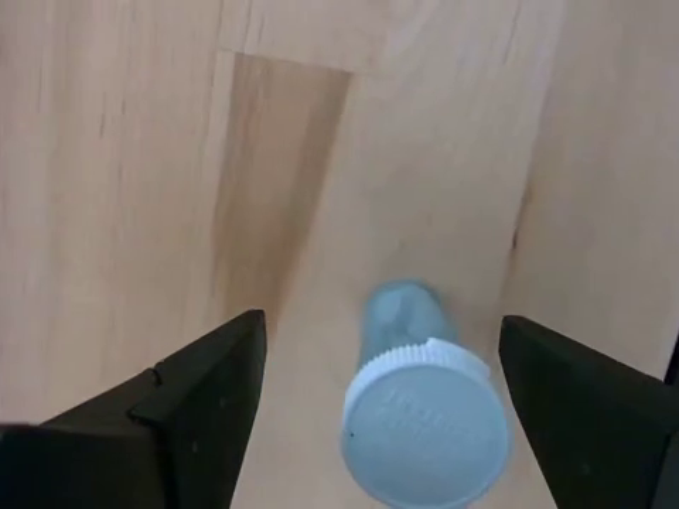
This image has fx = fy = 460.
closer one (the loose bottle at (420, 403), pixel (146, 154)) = loose bottle at (420, 403)
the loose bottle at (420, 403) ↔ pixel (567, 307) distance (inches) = 3.1
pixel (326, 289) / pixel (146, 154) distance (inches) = 2.6
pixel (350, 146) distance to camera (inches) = 5.2
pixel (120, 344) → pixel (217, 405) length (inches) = 3.4
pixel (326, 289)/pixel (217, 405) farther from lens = pixel (326, 289)
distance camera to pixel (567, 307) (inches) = 5.3
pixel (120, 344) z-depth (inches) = 5.8
